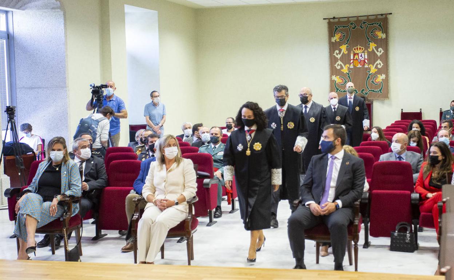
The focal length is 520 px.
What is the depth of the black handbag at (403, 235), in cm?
467.2
